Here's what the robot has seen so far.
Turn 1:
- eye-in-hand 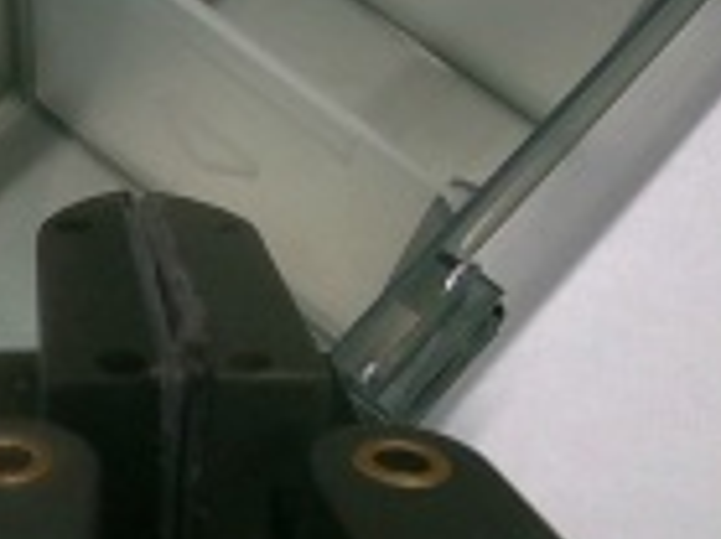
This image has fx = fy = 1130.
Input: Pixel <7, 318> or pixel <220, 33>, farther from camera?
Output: pixel <7, 318>
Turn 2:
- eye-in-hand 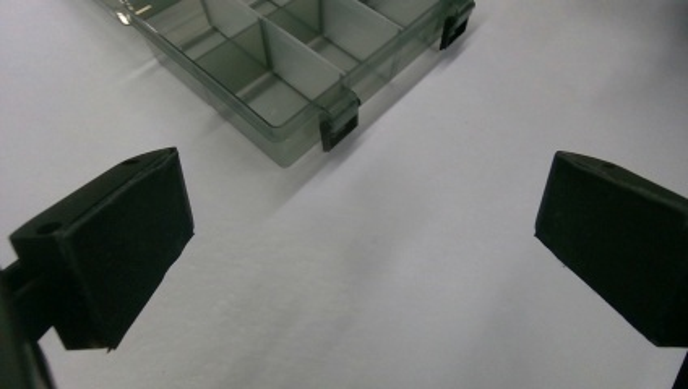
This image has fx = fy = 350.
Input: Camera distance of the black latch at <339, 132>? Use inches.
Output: 7.8
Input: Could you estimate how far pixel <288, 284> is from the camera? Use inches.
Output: 6.9
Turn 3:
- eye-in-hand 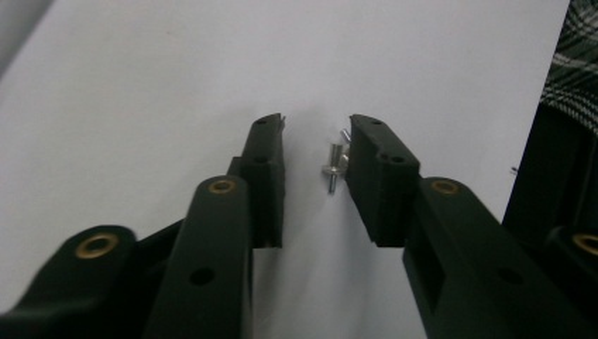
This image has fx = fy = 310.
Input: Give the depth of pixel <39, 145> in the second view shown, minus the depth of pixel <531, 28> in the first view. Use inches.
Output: 1.3
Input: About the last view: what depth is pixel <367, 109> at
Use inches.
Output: 5.0
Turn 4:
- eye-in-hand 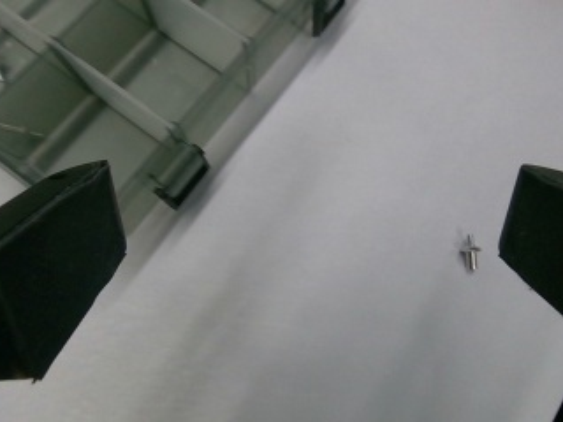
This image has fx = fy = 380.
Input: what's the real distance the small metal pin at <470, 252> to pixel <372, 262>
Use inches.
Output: 2.0
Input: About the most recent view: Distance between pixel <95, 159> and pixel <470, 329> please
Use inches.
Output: 7.8
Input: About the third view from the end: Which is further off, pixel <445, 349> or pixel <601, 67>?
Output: pixel <601, 67>
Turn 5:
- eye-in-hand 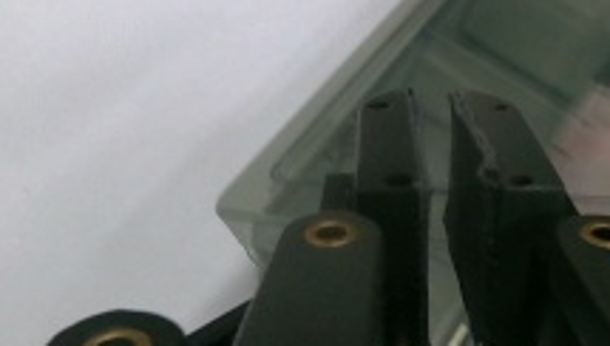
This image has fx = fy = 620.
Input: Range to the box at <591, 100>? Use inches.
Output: 10.1
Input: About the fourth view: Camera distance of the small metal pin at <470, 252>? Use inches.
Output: 7.4
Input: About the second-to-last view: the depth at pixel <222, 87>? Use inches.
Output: 6.2
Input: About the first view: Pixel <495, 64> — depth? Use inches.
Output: 7.0
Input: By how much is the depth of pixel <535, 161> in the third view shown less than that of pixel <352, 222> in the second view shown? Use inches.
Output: 2.1
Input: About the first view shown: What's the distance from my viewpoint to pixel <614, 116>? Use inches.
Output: 7.3
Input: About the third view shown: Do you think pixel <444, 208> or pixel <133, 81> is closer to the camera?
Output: pixel <444, 208>
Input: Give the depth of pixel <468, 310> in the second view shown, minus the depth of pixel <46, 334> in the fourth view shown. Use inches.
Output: 4.3
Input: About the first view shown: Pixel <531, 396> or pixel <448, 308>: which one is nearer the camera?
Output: pixel <448, 308>
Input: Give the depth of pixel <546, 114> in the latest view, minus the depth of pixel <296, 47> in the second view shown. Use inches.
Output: 2.3
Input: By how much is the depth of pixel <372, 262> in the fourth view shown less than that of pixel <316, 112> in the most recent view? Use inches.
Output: 2.2
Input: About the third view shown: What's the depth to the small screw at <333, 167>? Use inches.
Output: 4.7
